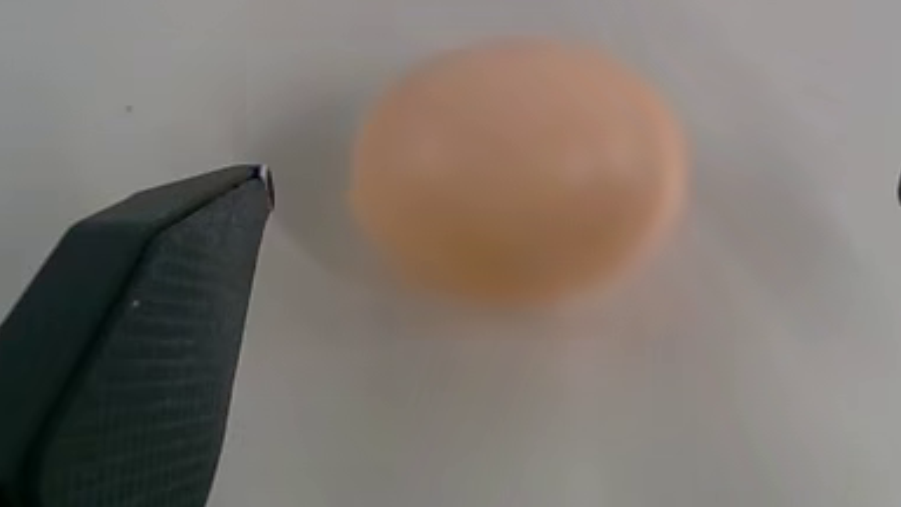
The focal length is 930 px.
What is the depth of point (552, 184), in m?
0.13
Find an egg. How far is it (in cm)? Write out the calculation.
Location: (517, 174)
Edges: (353, 171), (686, 171)
Span in pixels = 686 - 353 = 333 px
Actual span ≈ 5.1 cm
Depth = focal length × actual span / span in pixels = 930 × 5.1 / 333 = 14.2 cm
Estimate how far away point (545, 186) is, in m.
0.13
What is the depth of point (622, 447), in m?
0.13
